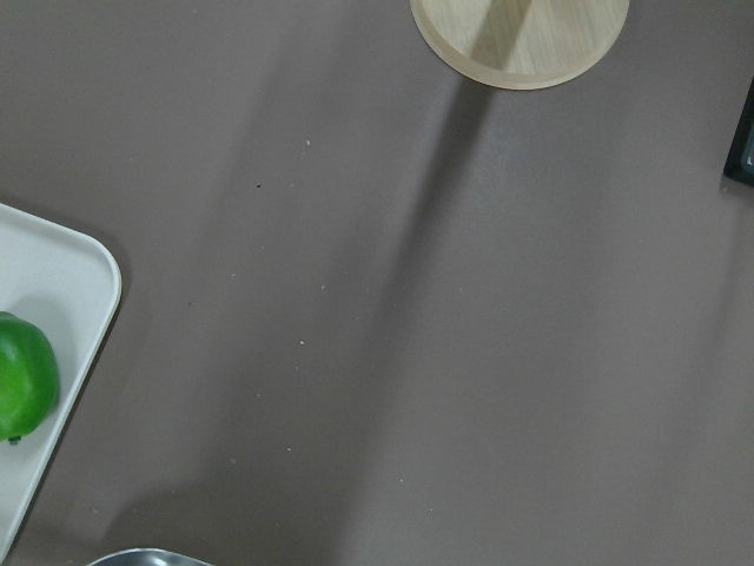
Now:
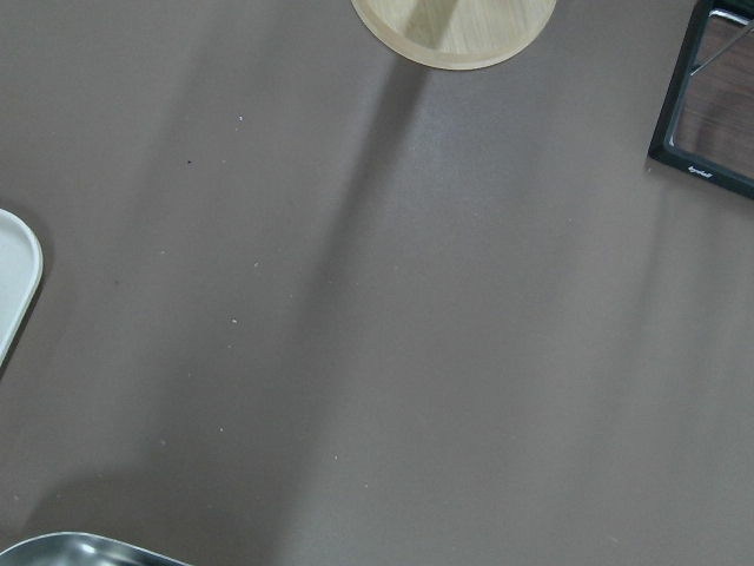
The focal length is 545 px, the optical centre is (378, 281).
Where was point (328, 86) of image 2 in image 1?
[393, 109]
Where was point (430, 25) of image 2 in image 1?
[496, 46]
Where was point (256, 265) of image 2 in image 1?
[323, 287]
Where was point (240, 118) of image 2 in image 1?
[308, 142]
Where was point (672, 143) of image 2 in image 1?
[750, 162]
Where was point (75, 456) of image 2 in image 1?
[150, 473]
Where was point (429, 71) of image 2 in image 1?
[495, 92]
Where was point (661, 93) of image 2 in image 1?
[737, 110]
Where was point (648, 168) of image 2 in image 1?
[724, 186]
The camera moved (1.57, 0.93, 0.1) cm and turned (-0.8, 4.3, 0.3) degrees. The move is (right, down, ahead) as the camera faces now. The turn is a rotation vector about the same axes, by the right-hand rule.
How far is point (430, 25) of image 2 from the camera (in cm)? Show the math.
Same point in image 1: (496, 46)
Lens distortion: small
With the camera's turn undone = (496, 46) rotated by (0.8, -4.3, -0.3) degrees = (453, 40)
Shift in x = 453 - 430 = 23 px
Pixels from centre = 453 - 378 = 75 px
Depth = (focal length · move right - pixels from centre · move ahead) / shift = (545 · 1.57 - 75 · 0.1) / 23 = (855.65 - 7.5) / 23 = 848.15 / 23 = 36.9 cm
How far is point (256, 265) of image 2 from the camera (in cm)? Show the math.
Same point in image 1: (323, 287)
Lens distortion: small
With the camera's turn undone = (323, 287) rotated by (0.8, -4.3, -0.3) degrees = (281, 280)
Shift in x = 281 - 256 = 25 px
Pixels from centre = 281 - 378 = -97 px
Depth = (focal length · move right - pixels from centre · move ahead) / shift = (545 · 1.57 - (-97) · 0.1) / 25 = (855.65 - (-9.7)) / 25 = 865.35 / 25 = 34.6 cm
